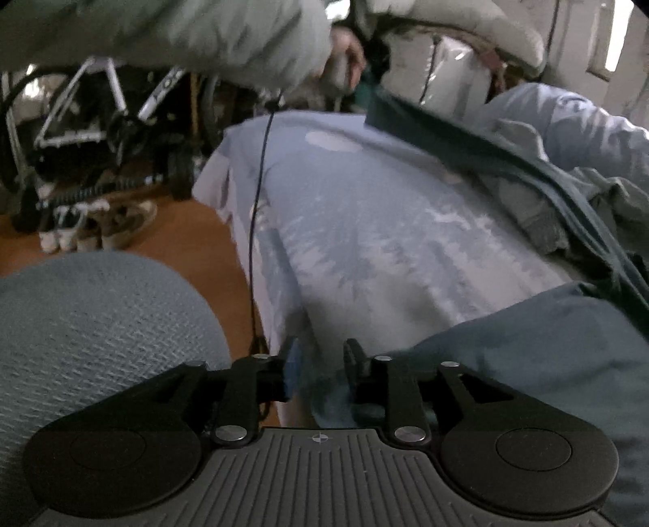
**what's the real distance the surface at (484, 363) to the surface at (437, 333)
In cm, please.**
4.0

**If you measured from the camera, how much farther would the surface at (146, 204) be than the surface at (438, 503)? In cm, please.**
84.3

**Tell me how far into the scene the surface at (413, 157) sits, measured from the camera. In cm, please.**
46.0

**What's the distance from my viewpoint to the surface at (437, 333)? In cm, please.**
19.9

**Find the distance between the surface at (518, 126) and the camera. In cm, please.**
42.0

